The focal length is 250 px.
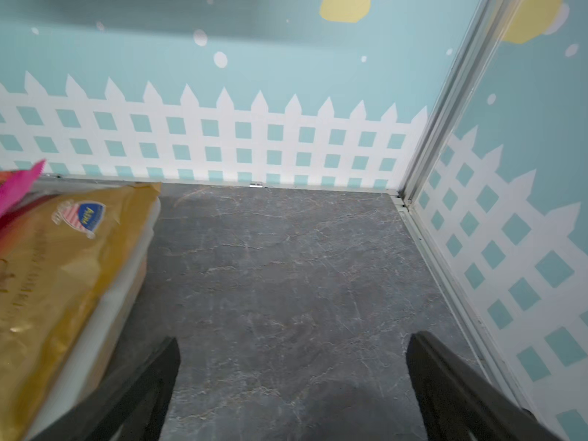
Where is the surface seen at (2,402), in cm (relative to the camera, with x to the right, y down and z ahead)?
(-16.7, 9.7, 14.3)

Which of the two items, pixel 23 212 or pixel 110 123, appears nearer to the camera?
pixel 23 212

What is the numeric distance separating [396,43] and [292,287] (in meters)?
0.389

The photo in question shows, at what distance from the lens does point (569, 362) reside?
269 mm

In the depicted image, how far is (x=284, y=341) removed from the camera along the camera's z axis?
292mm

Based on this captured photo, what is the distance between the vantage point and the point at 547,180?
0.955 ft

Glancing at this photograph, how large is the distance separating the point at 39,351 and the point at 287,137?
1.377 ft

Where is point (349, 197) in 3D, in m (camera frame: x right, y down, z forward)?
(0.111, -0.044, 0.498)

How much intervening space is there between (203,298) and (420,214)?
0.460 metres

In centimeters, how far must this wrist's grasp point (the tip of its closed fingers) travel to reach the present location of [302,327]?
22.2

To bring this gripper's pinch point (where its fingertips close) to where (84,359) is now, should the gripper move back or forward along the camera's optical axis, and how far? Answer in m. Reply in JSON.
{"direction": "forward", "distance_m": 0.073}

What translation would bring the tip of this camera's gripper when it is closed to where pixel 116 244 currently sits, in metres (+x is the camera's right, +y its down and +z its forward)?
(-0.153, -0.029, 0.116)

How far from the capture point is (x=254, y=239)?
0.397 m

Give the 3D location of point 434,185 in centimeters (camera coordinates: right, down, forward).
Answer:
(28.2, -6.6, 49.5)

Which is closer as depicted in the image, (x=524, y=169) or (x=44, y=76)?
(x=524, y=169)

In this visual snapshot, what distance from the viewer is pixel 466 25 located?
1.239 feet

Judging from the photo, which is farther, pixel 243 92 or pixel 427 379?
pixel 243 92

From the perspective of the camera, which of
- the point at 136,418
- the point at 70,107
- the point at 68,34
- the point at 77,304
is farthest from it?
the point at 70,107

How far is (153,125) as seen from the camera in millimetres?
445

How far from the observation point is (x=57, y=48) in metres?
0.365

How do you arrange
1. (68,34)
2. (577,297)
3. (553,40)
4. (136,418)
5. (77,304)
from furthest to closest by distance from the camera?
1. (68,34)
2. (553,40)
3. (577,297)
4. (77,304)
5. (136,418)

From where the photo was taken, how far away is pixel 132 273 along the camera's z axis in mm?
221

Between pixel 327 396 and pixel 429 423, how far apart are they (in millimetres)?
206

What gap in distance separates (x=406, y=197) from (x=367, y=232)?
18.4 cm

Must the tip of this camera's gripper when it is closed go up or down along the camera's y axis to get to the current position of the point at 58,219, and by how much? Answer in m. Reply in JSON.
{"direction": "up", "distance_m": 0.049}

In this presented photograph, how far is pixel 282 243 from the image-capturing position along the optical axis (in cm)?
39.7

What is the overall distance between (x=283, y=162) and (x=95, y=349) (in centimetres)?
40.7
